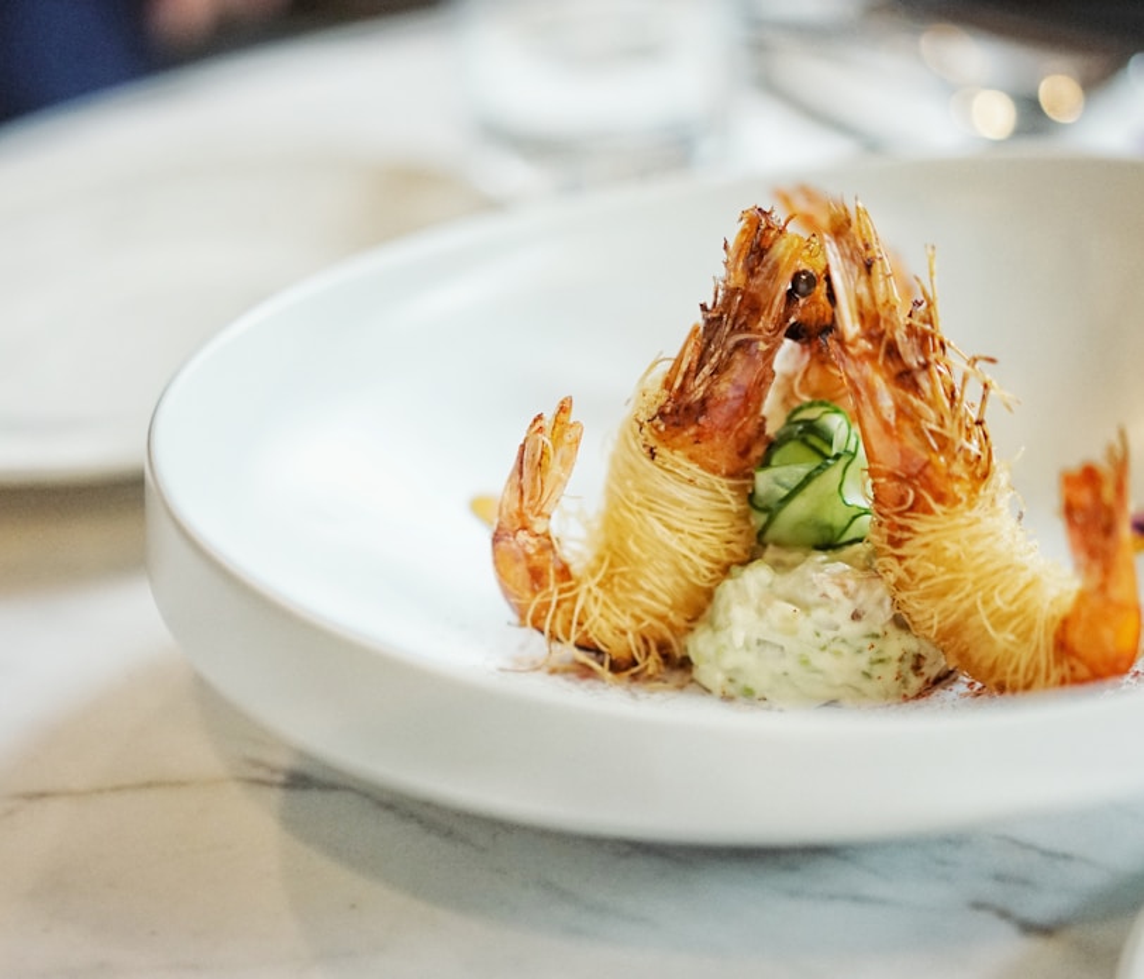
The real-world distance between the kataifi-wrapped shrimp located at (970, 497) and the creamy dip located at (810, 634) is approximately 4.1cm.
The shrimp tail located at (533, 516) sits 42.7cm from the camera.
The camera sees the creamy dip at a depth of 40.7cm.
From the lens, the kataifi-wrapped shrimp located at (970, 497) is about 40.5cm away.
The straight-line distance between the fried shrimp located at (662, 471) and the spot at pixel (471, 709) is 9.4cm.
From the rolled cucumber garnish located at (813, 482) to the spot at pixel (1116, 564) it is 7.1cm.
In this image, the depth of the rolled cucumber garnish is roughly 41.8cm.
